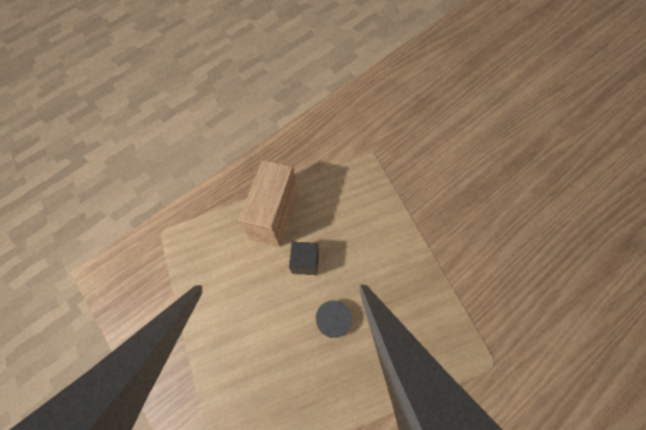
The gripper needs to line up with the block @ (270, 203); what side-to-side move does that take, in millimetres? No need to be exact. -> left by 27
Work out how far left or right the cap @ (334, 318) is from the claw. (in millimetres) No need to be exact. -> right by 42
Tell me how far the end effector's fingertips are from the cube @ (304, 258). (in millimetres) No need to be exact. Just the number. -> 229
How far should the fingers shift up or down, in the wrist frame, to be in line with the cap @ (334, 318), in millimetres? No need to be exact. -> down by 133
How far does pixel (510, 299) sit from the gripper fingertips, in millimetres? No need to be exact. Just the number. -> 327
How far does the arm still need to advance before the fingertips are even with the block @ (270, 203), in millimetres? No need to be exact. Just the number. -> 231
